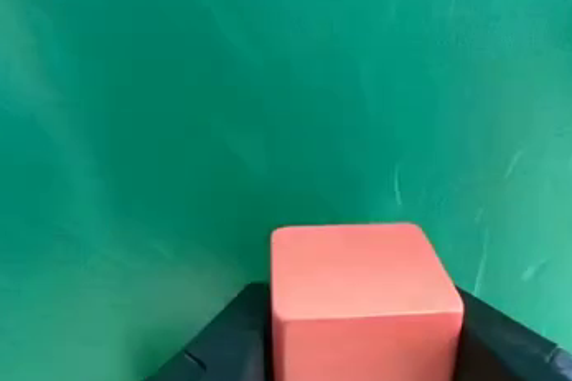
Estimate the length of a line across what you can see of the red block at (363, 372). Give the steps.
Real span: about 2.8 cm
Edge pixels: (276, 372), (450, 372)
Apparent span = 450 - 276 = 174 px
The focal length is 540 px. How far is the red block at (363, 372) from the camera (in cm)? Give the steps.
Depth = focal length * real span / apparent span = 540 * 2.8 / 174 = 8.7 cm
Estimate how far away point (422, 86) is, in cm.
11.9
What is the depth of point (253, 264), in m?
0.12
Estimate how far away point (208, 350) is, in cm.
7.6
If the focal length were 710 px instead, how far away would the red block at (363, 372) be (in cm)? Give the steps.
Depth = focal length * real span / apparent span = 710 * 2.8 / 174 = 11.4 cm
